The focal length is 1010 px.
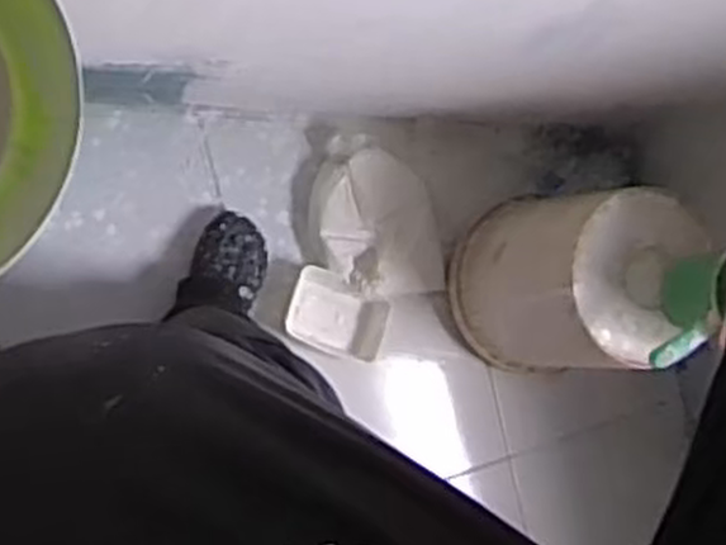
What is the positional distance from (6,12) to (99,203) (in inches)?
45.60

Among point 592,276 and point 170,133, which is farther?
point 170,133

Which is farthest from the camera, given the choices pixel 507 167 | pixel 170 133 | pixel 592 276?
pixel 507 167

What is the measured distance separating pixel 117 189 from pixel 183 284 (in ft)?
0.621

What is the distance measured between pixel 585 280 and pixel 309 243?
0.490 metres

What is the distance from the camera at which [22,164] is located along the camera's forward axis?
0.492 m

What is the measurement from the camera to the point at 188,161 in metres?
1.686

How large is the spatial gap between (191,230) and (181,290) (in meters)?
0.125

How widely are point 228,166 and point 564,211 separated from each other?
0.567 m

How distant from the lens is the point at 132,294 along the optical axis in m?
1.653

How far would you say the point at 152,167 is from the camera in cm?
166.5

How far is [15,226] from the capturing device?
0.473m

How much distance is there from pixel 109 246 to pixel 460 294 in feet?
2.046

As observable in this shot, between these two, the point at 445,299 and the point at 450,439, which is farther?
the point at 450,439

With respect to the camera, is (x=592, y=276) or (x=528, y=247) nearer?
(x=592, y=276)

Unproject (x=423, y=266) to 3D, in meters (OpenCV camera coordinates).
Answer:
(0.108, -0.010, 1.808)

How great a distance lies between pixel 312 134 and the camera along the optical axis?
177.2cm

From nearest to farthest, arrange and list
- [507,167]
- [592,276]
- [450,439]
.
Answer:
[592,276]
[507,167]
[450,439]

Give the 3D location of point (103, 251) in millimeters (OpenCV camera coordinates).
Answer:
(-420, -34, 1631)

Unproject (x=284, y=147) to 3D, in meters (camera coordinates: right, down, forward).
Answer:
(-0.136, -0.215, 1.756)

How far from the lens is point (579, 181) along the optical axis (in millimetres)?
1916

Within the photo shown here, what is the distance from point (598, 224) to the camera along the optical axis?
1.544 metres

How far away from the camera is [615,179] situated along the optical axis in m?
2.073
